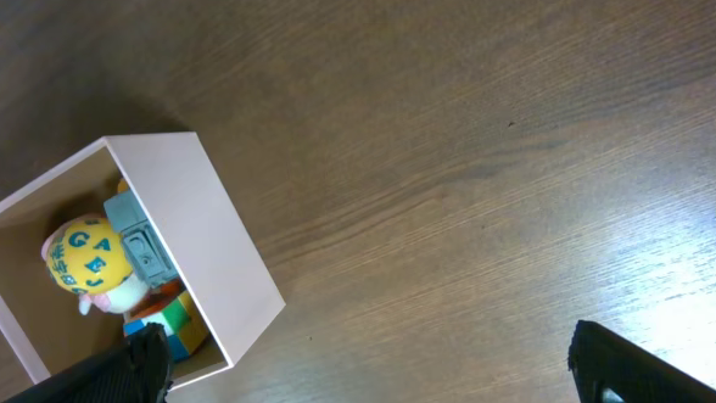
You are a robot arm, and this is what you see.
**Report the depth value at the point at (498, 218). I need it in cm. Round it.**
The point at (498, 218) has a depth from the camera of 33 centimetres.

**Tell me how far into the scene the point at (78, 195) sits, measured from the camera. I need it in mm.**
In camera coordinates, the point at (78, 195) has a depth of 386 millimetres.

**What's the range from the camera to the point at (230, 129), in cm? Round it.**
From where the picture was taken, the point at (230, 129) is about 36 centimetres away.

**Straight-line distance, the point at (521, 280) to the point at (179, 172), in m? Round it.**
The straight-line distance between the point at (521, 280) and the point at (179, 172) is 0.30 metres.

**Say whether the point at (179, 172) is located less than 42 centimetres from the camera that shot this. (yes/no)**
yes

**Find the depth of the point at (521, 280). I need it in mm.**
Looking through the camera, the point at (521, 280) is about 334 millimetres away.

